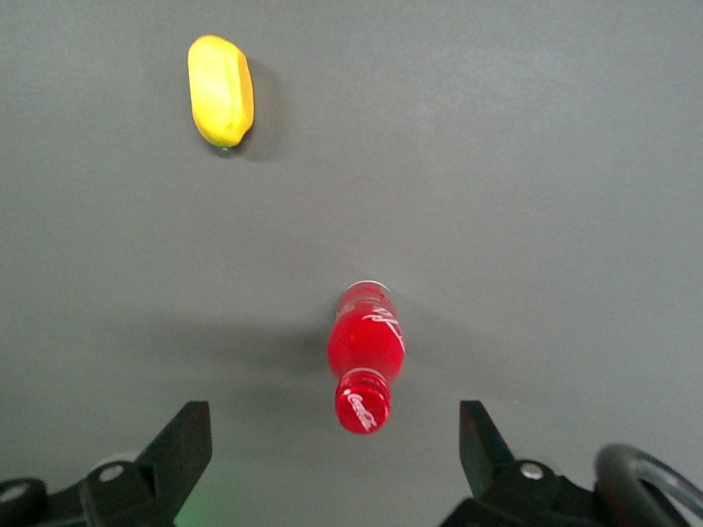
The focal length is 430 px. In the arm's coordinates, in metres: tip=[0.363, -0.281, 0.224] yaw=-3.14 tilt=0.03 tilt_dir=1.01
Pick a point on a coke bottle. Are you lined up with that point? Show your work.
Coke bottle: pixel (365, 346)
Going straight down, the gripper lands at: (346, 313)
Offset right in the image ≈ 0.012 m
Offset up in the image ≈ -0.010 m
Image right, in the arm's axes = (cos(yaw), sin(yaw)) = (cos(-3.14), sin(-3.14)) = (-1.000, -0.002)
Image up, in the arm's axes = (-sin(yaw), cos(yaw)) = (0.002, -1.000)
Move = offset right · image right + offset up · image up = 0.012 · (-1.000, -0.002) + (-0.010) · (0.002, -1.000) = (-0.012, 0.010) m
New position = tip + move = (0.363, -0.281) + (-0.012, 0.010) = (0.351, -0.271) m
Length of the move = √((-0.012)² + 0.010²) = 0.016 m
Lined up (within 0.02 m)? 0.016 < 0.02, so yes
